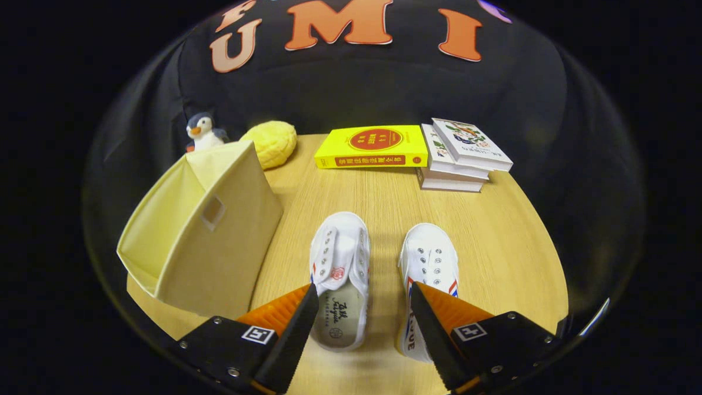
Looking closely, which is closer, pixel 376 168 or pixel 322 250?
pixel 322 250

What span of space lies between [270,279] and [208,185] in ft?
0.881

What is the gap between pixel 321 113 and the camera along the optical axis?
67.2 centimetres

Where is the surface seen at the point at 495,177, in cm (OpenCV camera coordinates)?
(41.1, -7.4, 44.0)

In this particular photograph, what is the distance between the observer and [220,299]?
16.0 cm

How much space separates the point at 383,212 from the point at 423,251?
5.30 inches

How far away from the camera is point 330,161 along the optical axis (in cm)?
45.6

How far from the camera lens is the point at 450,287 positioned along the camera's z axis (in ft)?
0.625

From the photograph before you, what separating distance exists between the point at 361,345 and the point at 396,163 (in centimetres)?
40.3

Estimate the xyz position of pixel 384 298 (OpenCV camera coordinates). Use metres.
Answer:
(0.044, 0.158, 0.227)

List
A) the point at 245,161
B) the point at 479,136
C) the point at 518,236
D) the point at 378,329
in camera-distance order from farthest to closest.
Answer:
1. the point at 479,136
2. the point at 518,236
3. the point at 245,161
4. the point at 378,329

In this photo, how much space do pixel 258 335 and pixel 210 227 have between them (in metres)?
0.165

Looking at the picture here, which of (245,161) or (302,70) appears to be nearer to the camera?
(245,161)

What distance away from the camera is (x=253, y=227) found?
0.267 m

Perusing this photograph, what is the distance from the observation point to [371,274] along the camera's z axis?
0.260 metres

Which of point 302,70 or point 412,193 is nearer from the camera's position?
point 412,193

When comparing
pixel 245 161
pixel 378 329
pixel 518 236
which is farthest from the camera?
pixel 518 236

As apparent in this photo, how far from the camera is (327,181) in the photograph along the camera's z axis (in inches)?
17.45

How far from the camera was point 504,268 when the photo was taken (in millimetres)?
232

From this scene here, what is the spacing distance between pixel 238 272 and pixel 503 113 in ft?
3.147

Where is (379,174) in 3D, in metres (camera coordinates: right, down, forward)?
(0.066, -0.063, 0.452)

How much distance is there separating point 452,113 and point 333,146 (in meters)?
0.479

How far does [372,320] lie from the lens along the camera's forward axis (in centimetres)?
20.4
